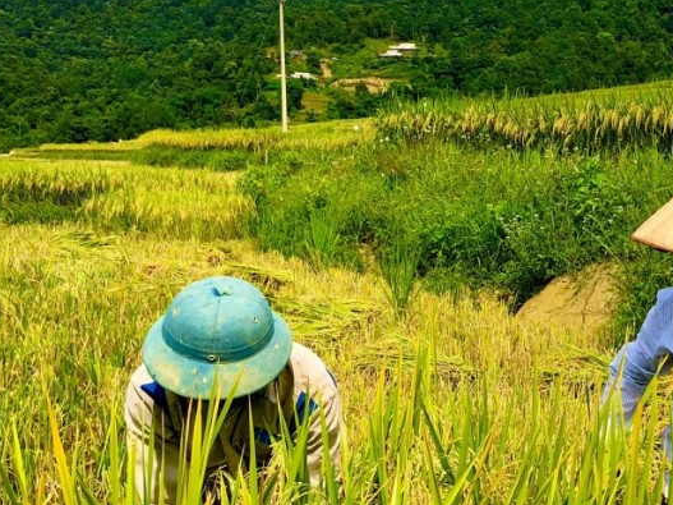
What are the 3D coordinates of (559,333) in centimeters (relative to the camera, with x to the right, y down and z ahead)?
(197, 71, 720)

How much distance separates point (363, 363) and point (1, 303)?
274 centimetres

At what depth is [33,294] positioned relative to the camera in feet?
23.1

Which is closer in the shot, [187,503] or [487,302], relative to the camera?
[187,503]

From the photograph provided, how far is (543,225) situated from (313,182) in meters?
4.92

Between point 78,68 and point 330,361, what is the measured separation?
7217cm

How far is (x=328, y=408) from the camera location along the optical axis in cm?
246

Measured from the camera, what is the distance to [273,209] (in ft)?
39.7

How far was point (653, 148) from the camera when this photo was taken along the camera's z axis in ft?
34.1

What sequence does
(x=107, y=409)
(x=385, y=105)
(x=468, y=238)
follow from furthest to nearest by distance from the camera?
(x=385, y=105) > (x=468, y=238) > (x=107, y=409)

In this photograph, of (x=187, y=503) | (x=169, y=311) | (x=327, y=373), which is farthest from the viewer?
(x=327, y=373)

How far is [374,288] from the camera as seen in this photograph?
8.28 metres

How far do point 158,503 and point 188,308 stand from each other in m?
0.73

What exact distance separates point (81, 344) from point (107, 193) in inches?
409

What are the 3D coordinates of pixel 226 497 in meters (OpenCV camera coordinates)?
(-0.20, 0.46, 1.61)

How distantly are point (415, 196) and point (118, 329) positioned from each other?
6022 millimetres

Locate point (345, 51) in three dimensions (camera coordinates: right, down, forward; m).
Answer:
(1.03, -16.07, 69.43)

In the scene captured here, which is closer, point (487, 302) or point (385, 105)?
point (487, 302)

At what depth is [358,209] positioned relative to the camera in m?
11.2

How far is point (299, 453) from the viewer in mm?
1700

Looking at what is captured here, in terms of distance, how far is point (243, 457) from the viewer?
8.22ft

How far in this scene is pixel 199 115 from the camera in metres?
60.0
